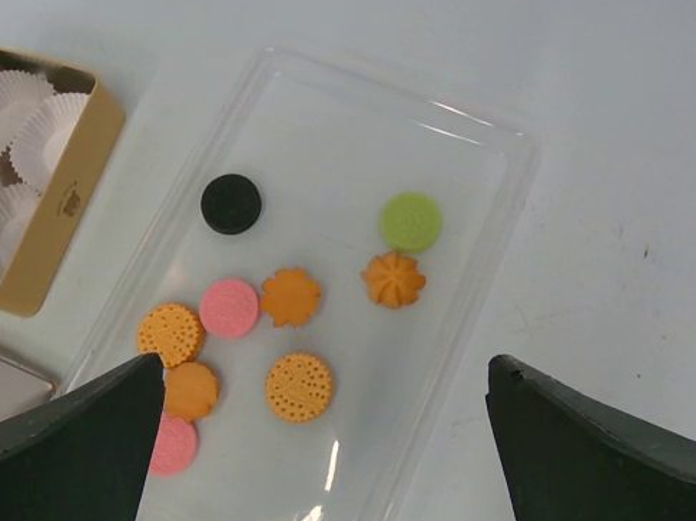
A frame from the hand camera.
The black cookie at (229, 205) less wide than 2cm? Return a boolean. false
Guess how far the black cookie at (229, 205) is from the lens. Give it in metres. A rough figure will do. about 0.42m
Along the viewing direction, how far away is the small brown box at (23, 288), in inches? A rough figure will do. about 16in
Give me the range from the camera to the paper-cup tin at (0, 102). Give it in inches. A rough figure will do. about 18in
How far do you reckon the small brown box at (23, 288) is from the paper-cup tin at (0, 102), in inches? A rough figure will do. about 7in
